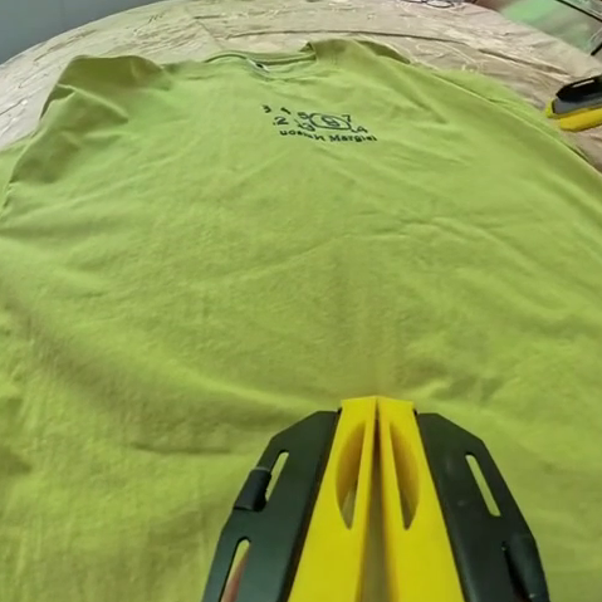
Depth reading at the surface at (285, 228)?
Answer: That's 29.9 cm.
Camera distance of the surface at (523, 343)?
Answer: The depth is 23.0 cm.
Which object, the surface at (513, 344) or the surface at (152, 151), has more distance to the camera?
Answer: The surface at (152, 151) lies farther out.
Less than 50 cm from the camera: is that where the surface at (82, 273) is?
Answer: yes
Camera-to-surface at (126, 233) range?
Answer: Looks like 30.6 cm.
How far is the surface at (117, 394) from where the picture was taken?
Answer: Roughly 21.2 cm.
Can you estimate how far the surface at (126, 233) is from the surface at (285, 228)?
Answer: My estimate is 14.2 cm.
